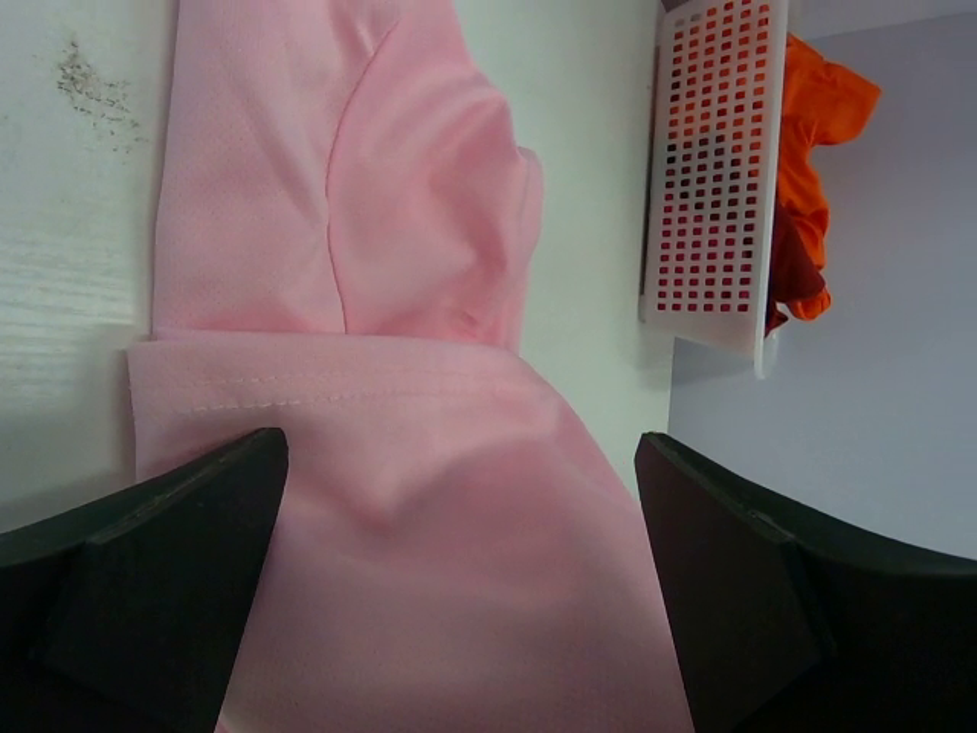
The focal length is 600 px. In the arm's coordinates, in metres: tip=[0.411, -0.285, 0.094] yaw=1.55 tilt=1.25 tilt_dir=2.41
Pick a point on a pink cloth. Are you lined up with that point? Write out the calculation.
Pink cloth: at (460, 581)
Spot straight below the gripper: (357, 432)
Gap right in the image: about -0.002 m
Gap up in the image: about -0.035 m
Image right, in the arm's axes = (cos(yaw), sin(yaw)) = (cos(1.55), sin(1.55)) = (0.021, 1.000)
Image up, in the arm's axes = (-sin(yaw), cos(yaw)) = (-1.000, 0.021)
Move = gap right * image right + gap up * image up = -0.002 * (0.021, 1.000) + (-0.035) * (-1.000, 0.021) = (0.035, -0.003) m
Goal = tip + move = (0.411, -0.285) + (0.035, -0.003) = (0.446, -0.288) m
Distance to move = sqrt(0.035^2 + (-0.003)^2) = 0.035 m
Lined up (within 0.02 m)? 0.035 >= 0.02, so no
